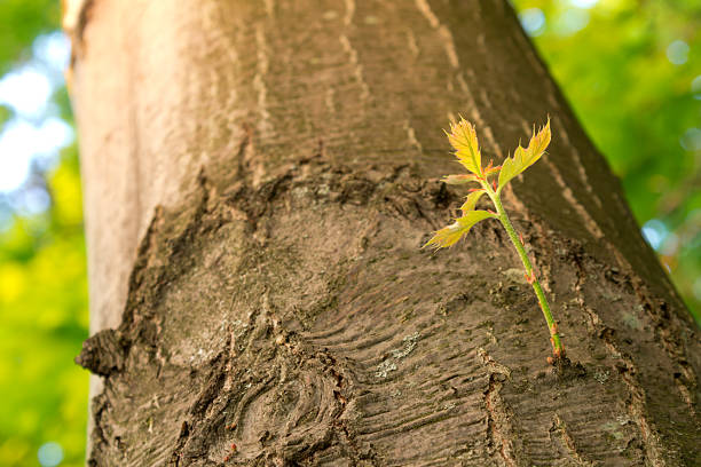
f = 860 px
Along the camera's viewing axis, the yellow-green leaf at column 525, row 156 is 38.9 cm out.
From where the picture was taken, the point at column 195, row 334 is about 45.9 cm away.
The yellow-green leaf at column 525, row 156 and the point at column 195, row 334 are 19.8 cm apart.
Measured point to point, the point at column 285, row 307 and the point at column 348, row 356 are 4.4 cm apart.
